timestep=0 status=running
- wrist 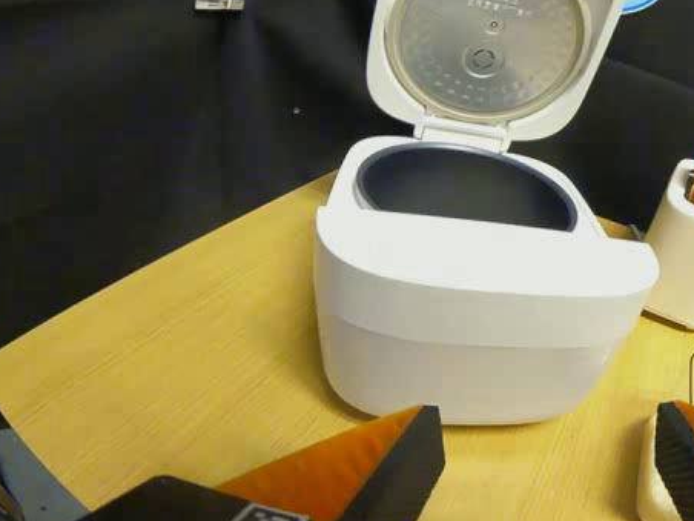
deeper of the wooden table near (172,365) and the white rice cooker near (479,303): the wooden table
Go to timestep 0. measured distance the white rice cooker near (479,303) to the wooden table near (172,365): 29.1 centimeters
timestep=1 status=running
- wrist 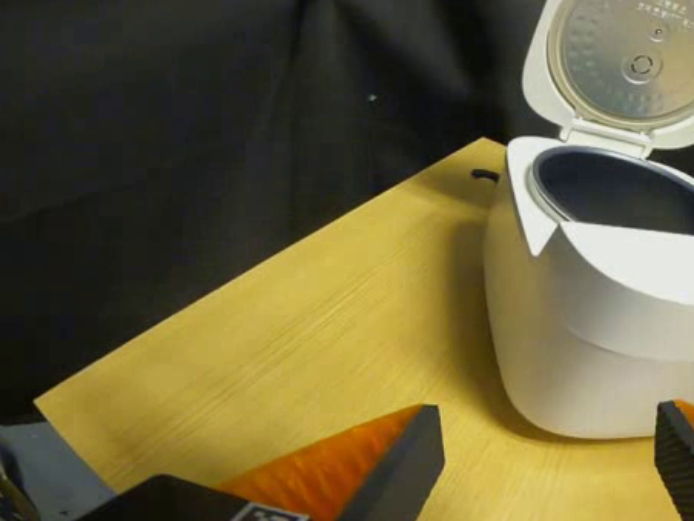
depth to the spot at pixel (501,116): 75.4 centimeters
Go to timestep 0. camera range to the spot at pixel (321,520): 9.8 centimeters
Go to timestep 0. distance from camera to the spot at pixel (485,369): 30.5 centimeters
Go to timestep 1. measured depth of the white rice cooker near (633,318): 22.3 centimeters
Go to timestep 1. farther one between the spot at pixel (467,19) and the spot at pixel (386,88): the spot at pixel (386,88)
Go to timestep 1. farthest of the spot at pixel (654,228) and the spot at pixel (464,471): the spot at pixel (654,228)
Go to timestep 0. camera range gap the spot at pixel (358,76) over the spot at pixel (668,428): 71.1 centimeters
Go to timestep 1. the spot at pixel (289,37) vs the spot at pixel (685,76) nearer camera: the spot at pixel (685,76)
